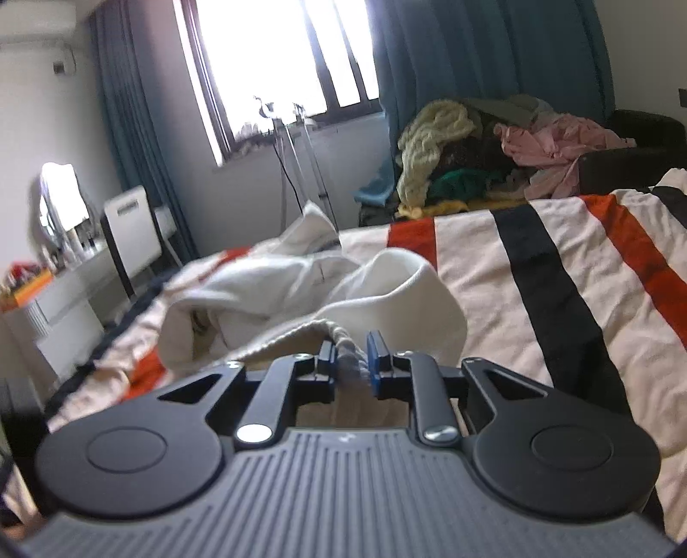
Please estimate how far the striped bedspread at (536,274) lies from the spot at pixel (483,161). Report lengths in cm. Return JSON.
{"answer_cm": 85.9}
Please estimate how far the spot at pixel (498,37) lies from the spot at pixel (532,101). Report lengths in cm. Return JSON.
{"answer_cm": 41.3}
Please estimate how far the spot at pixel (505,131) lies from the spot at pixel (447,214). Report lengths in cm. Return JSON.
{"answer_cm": 43.7}
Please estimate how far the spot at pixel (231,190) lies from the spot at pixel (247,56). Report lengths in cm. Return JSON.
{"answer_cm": 84.7}
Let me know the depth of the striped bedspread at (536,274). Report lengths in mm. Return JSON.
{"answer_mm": 399}
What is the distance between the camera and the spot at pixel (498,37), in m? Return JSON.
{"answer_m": 1.159}
